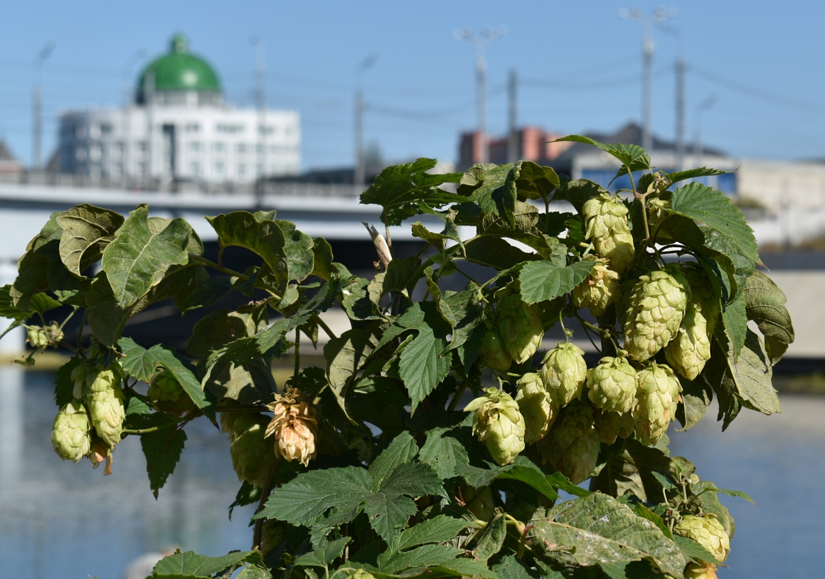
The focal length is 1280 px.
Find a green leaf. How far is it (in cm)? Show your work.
Location: (410, 190)
Edge pixels: (360, 200), (458, 181)
Size in pixels = √((458 - 360)² + (200 - 181)²) = 100 px
Real size ≈ 5.3 cm
Distance from the camera = focal length × real size / size in pixels = 1280 × 5.3 / 100 = 67.8 cm
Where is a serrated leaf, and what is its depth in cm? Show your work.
Location: (143, 256)
Edge pixels: (112, 292), (178, 218)
Size in pixels = √((178 - 112)² + (292 - 218)²) = 99 px
Real size ≈ 4.9 cm
Distance from the camera = focal length × real size / size in pixels = 1280 × 4.9 / 99 = 63.4 cm
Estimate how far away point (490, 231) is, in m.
0.629
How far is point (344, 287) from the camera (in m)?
0.633
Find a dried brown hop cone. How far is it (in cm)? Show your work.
Location: (293, 426)
Edge pixels: (288, 389), (301, 463)
Size in pixels = √((301 - 288)² + (463 - 389)²) = 75 px
Real size ≈ 3.7 cm
Distance from the camera = focal length × real size / size in pixels = 1280 × 3.7 / 75 = 63.1 cm
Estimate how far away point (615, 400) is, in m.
0.578
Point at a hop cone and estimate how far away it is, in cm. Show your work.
Location: (654, 312)
Edge pixels: (634, 359), (674, 268)
Size in pixels = √((674 - 634)² + (359 - 268)²) = 99 px
Real size ≈ 4.5 cm
Distance from the camera = focal length × real size / size in pixels = 1280 × 4.5 / 99 = 58.2 cm
